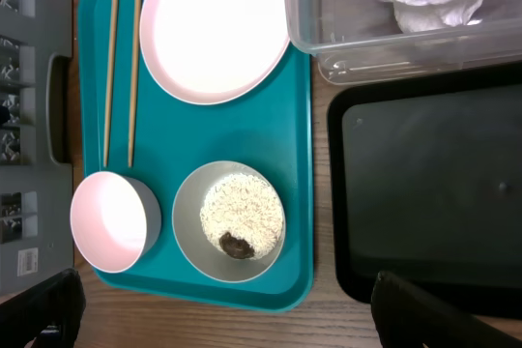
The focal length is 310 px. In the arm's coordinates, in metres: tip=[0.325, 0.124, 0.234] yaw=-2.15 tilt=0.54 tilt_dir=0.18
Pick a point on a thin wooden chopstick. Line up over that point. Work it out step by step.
Thin wooden chopstick: pixel (130, 136)
Where the gripper would land: (318, 198)
Error right in the image ≈ -0.232 m
Error up in the image ≈ 0.067 m
Image right, in the arm's axes = (cos(yaw), sin(yaw)) = (cos(-2.15), sin(-2.15)) = (-0.547, -0.837)
Image up, in the arm's axes = (-sin(yaw), cos(yaw)) = (0.837, -0.547)
Move = error right × image right + error up × image up = -0.232 × (-0.547, -0.837) + 0.067 × (0.837, -0.547) = (0.183, 0.158) m
New position = tip + move = (0.325, 0.124) + (0.183, 0.158) = (0.508, 0.282) m
Length of the move = √(0.183² + 0.158²) = 0.242 m
Already lined up (within 0.02 m)? 0.242 ≥ 0.02, so no
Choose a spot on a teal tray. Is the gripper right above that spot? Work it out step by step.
Teal tray: pixel (251, 130)
Where the gripper would land: (318, 198)
Error right in the image ≈ -0.071 m
Error up in the image ≈ 0.070 m
Image right, in the arm's axes = (cos(yaw), sin(yaw)) = (cos(-2.15), sin(-2.15)) = (-0.547, -0.837)
Image up, in the arm's axes = (-sin(yaw), cos(yaw)) = (0.837, -0.547)
Move = error right × image right + error up × image up = -0.071 × (-0.547, -0.837) + 0.070 × (0.837, -0.547) = (0.097, 0.021) m
New position = tip + move = (0.325, 0.124) + (0.097, 0.021) = (0.422, 0.145) m
Length of the move = √(0.097² + 0.021²) = 0.099 m
Lined up (within 0.02 m)? 0.099 ≥ 0.02, so no
